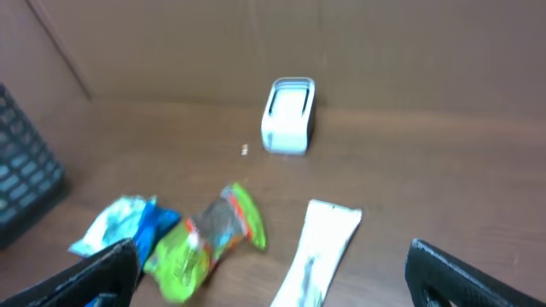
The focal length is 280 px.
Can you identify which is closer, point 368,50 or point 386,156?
point 386,156

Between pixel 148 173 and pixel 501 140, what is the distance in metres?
0.655

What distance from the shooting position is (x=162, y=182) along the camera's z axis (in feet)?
1.779

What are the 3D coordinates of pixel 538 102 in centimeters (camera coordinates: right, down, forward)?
(46.8, -8.6, 47.9)

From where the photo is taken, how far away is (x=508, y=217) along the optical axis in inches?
14.14

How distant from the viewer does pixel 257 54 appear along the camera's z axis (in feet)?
2.024

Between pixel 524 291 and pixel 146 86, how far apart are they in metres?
0.891

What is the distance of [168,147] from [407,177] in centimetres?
49.4

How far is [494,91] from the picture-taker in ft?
1.618

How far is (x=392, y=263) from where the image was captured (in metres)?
0.343

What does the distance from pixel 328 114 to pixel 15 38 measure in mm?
921

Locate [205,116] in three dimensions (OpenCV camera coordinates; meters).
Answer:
(-0.167, -0.091, 0.707)

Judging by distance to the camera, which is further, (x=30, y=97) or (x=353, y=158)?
(x=30, y=97)

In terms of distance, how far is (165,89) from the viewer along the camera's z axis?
79.2 centimetres

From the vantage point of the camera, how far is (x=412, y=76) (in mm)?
527

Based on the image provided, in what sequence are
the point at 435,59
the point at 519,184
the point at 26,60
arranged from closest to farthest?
the point at 519,184 → the point at 435,59 → the point at 26,60

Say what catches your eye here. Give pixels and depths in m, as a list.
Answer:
- scanner [288, 115]: 0.516 m
- tube [320, 243]: 0.345 m

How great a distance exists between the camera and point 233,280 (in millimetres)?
365
